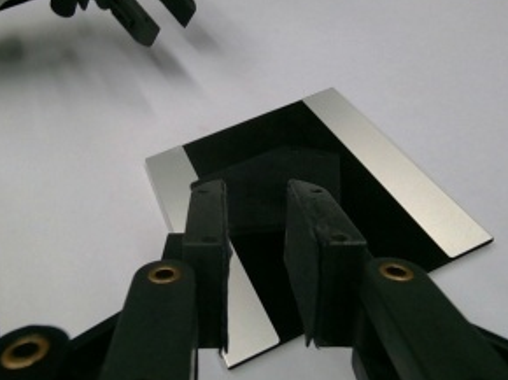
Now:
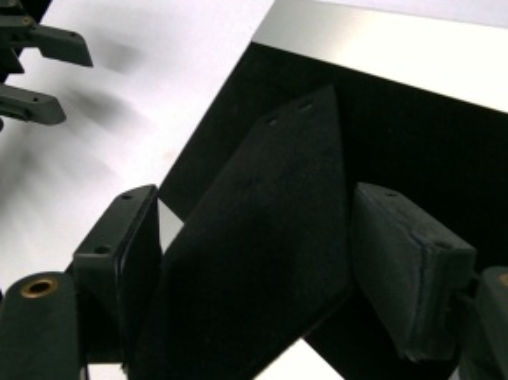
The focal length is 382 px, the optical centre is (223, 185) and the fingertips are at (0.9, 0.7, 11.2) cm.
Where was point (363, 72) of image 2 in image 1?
[358, 160]
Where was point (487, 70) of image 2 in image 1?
[418, 198]
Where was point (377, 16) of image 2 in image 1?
[379, 136]
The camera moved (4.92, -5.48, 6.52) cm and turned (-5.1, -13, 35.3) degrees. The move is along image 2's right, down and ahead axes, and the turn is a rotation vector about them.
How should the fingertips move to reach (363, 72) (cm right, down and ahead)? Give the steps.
In image 1: (358, 160)
Lens distortion: small
Corrected for the turn = (358, 160) rotated by (5.1, 13, -35.3) degrees = (407, 12)
Disparity in y = 12 - 72 = -60 px
Pixels from centre = 12 - 185 = -173 px
Depth = (focal length × move down - pixels from centre × move ahead) / disparity = (382 × (-5.48) - (-173) × 6.52) / (-60) = (-2093.36 - (-1127.96)) / (-60) = -965.4 / (-60) = 16.1 cm
Right of the camera = (x - centre x) × depth / focal length = (363 - 223) × 16.1 / 382 = 5.9 cm
Down from the camera = (y - centre y) × depth / focal length = (72 - 185) × 16.1 / 382 = -4.8 cm
From the fingertips = (right, down, depth) - fingertips = (5.9, -4.8, 16.1) - (0.9, 0.7, 11.2) = (5.0, -5.5, 4.9) cm
Between the fingers? no
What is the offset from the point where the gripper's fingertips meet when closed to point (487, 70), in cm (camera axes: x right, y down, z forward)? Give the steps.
In image 1: (418, 198)
Lens distortion: small
Corrected for the turn = (418, 198) rotated by (5.1, 13, -35.3) degrees = (496, 1)
Disparity in y = 1 - 70 = -69 px
Pixels from centre = 1 - 185 = -184 px
Depth = (focal length × move down - pixels from centre × move ahead) / disparity = (382 × (-5.48) - (-184) × 6.52) / (-69) = (-2093.36 - (-1199.68)) / (-69) = -893.68 / (-69) = 13.0 cm
Right of the camera = (x - centre x) × depth / focal length = (487 - 223) × 13.0 / 382 = 9.0 cm
Down from the camera = (y - centre y) × depth / focal length = (70 - 185) × 13.0 / 382 = -3.9 cm
From the fingertips = (right, down, depth) - fingertips = (9.0, -3.9, 13.0) - (0.9, 0.7, 11.2) = (8.1, -4.6, 1.8) cm
Between the fingers? no
